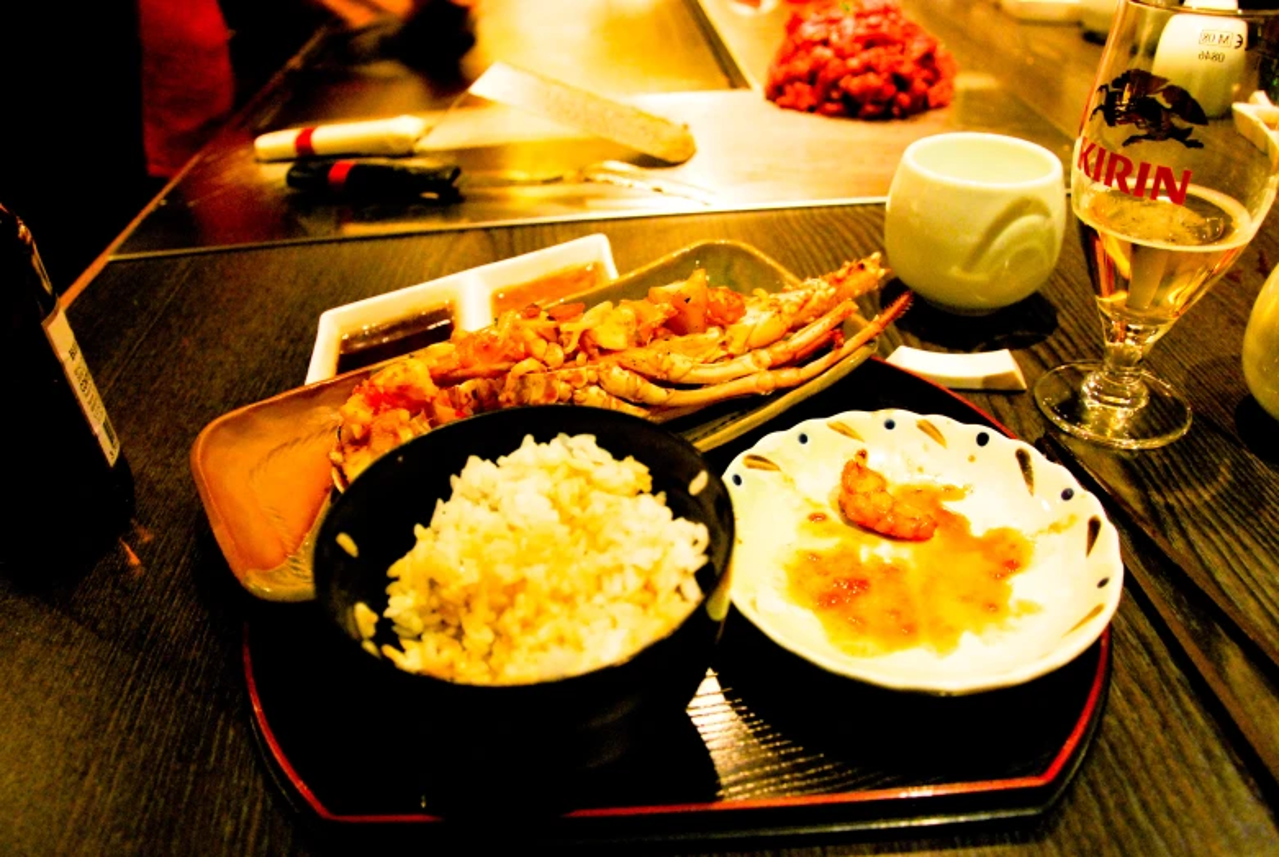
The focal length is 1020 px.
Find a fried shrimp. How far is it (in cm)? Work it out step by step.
Pixel: (880, 503)
Edges: (840, 474), (926, 539)
Span in the image = sqrt((926 - 840)^2 + (539 - 474)^2) = 108 px
Real span: about 4.0 cm
Depth = focal length * real span / span in the image = 1020 * 4.0 / 108 = 37.8 cm
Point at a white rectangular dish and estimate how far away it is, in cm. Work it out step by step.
Pixel: (447, 302)
Edges: (313, 348), (608, 246)
Span in the image = sqrt((608 - 313)^2 + (348 - 246)^2) = 312 px
Real span: about 16.3 cm
Depth = focal length * real span / span in the image = 1020 * 16.3 / 312 = 53.3 cm
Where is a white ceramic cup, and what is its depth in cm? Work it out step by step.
Pixel: (975, 220)
Edges: (898, 276), (1058, 159)
Span in the image = sqrt((1058 - 898)^2 + (276 - 159)^2) = 198 px
Real span: about 9.8 cm
Depth = focal length * real span / span in the image = 1020 * 9.8 / 198 = 50.5 cm
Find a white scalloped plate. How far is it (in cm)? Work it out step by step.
Pixel: (988, 502)
Edges: (729, 492), (1122, 587)
Span in the image = sqrt((1122 - 729)^2 + (587 - 492)^2) = 404 px
Real span: about 14.8 cm
Depth = focal length * real span / span in the image = 1020 * 14.8 / 404 = 37.4 cm
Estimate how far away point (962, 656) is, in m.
0.333
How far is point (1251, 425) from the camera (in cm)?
45.6
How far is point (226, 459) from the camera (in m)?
0.409
